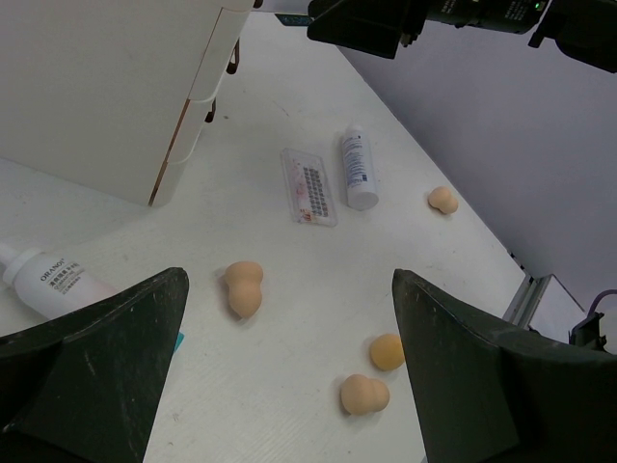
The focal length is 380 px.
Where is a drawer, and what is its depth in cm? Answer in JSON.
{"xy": [229, 23], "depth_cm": 24.4}
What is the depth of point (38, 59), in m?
0.26
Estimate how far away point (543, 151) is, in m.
0.69
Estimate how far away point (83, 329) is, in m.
0.09
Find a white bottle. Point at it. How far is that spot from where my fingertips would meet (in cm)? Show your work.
Where the fingertips would meet: at (287, 277), depth ≈ 14.9 cm
White bottle: at (361, 178), depth ≈ 54.2 cm
Ahead = object depth - fingertip depth = 54.2 - 14.9 = 39.3 cm
Right of the fingertips ≈ 9.1 cm
Down from the fingertips ≈ -9.7 cm
Total distance = sqrt(ahead^2 + right^2 + down^2) = sqrt(39.3^2 + 9.1^2 + (-9.7)^2) = 41.5 cm
